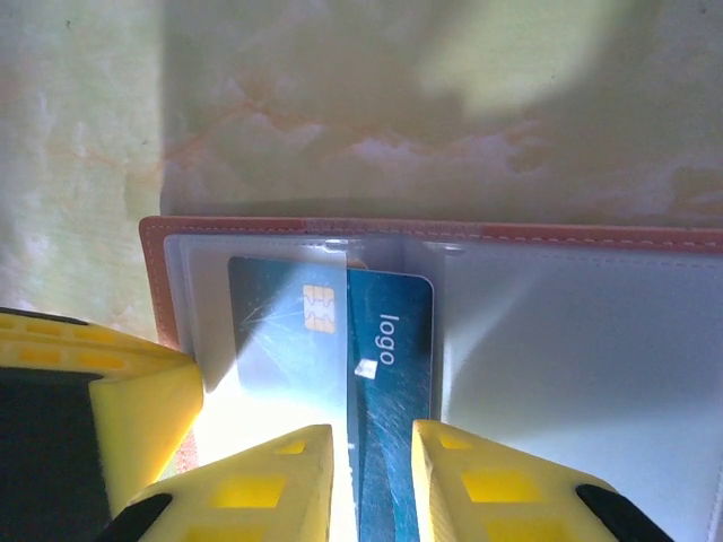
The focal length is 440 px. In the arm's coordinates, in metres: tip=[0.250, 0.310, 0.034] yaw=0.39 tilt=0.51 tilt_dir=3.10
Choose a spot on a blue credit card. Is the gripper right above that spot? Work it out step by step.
Blue credit card: pixel (390, 351)
Spot straight below the gripper: (394, 417)
Offset right in the image ≈ -0.001 m
Offset up in the image ≈ 0.017 m
Image right, in the arm's axes = (cos(yaw), sin(yaw)) = (cos(0.39), sin(0.39)) = (0.925, 0.380)
Image up, in the arm's axes = (-sin(yaw), cos(yaw)) = (-0.380, 0.925)
Move = offset right · image right + offset up · image up = -0.001 · (0.925, 0.380) + 0.017 · (-0.380, 0.925) = (-0.007, 0.015) m
Target = tip + move = (0.250, 0.310) + (-0.007, 0.015) = (0.243, 0.325) m
Distance to move = √((-0.007)² + 0.015²) = 0.017 m
Lined up (within 0.02 m)? 0.017 < 0.02, so yes
